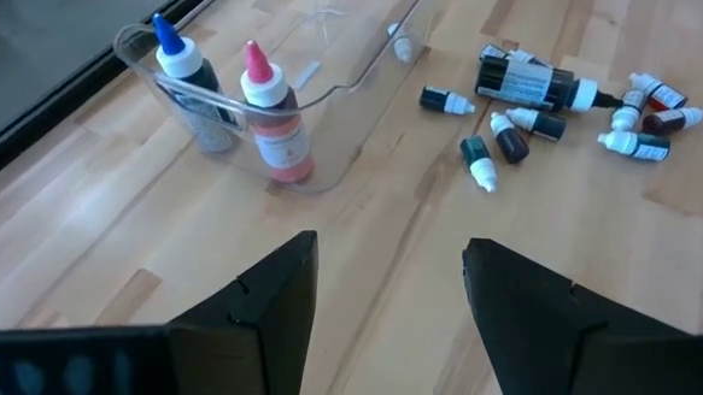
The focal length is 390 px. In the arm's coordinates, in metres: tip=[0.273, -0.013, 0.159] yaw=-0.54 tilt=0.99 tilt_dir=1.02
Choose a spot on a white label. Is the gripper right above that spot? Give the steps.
White label: at (531, 82)
Spot straight below the gripper: (371, 369)
Error right in the picture ≈ 0.135 m
Error up in the picture ≈ 0.211 m
Picture right, in the arm's axes = (cos(yaw), sin(yaw)) = (cos(-0.54), sin(-0.54)) = (0.858, -0.514)
Picture up, in the arm's axes = (-sin(yaw), cos(yaw)) = (0.514, 0.858)
Move = error right * picture right + error up * picture up = 0.135 * (0.858, -0.514) + 0.211 * (0.514, 0.858) = (0.224, 0.112) m
Target = tip + move = (0.273, -0.013) + (0.224, 0.112) = (0.497, 0.099) m
Distance to move = sqrt(0.224^2 + 0.112^2) = 0.250 m
Lined up (within 0.02 m)? 0.250 >= 0.02, so no
